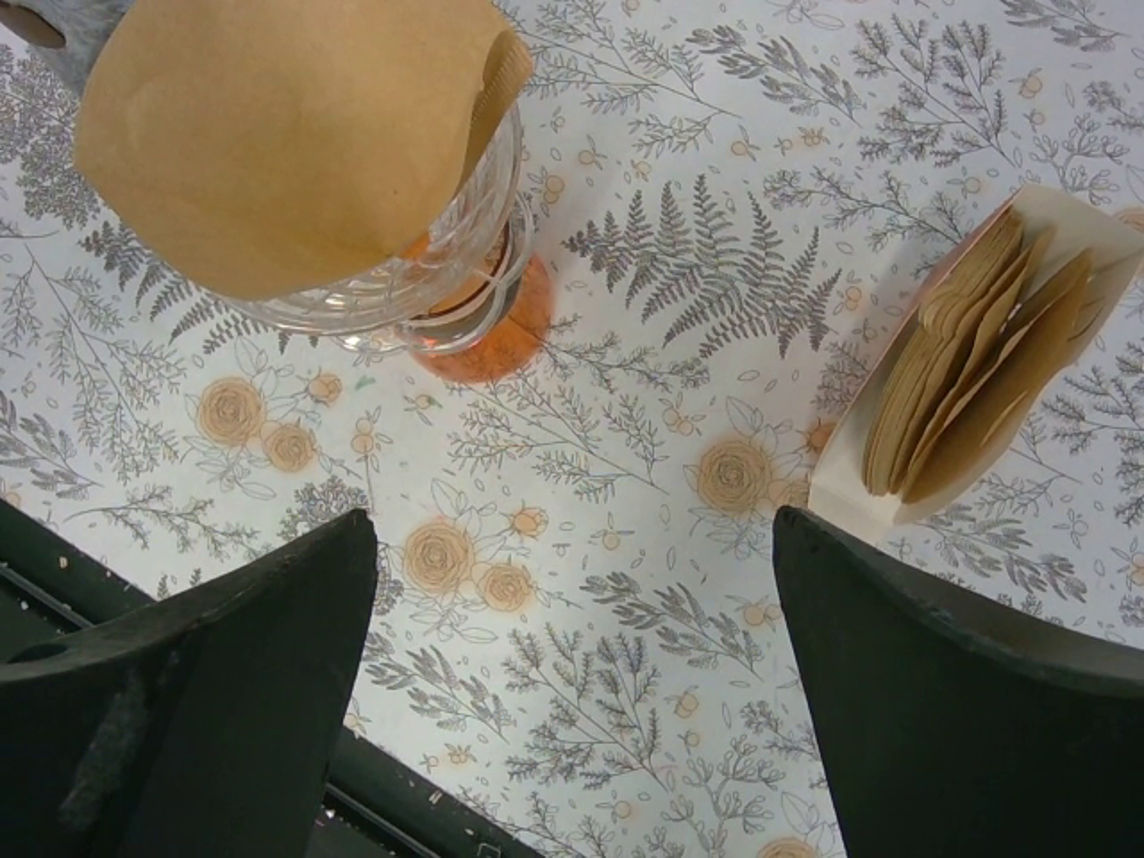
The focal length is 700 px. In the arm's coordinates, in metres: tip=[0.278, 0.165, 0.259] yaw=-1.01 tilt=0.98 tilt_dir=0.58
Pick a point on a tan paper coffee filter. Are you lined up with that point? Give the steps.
Tan paper coffee filter: pixel (276, 142)
Spot straight below the gripper: (592, 517)
Gap right in the picture ≈ -0.066 m
Gap up in the picture ≈ 0.087 m
Picture right, in the arm's axes = (cos(yaw), sin(yaw)) = (cos(-1.01), sin(-1.01)) = (0.532, -0.847)
Picture up, in the arm's axes = (-sin(yaw), cos(yaw)) = (0.847, 0.532)
Move = gap right · picture right + gap up · picture up = -0.066 · (0.532, -0.847) + 0.087 · (0.847, 0.532) = (0.039, 0.102) m
New position = tip + move = (0.278, 0.165) + (0.039, 0.102) = (0.317, 0.267) m
Distance to move = √(0.039² + 0.102²) = 0.109 m
Lined up (within 0.02 m)? 0.109 ≥ 0.02, so no
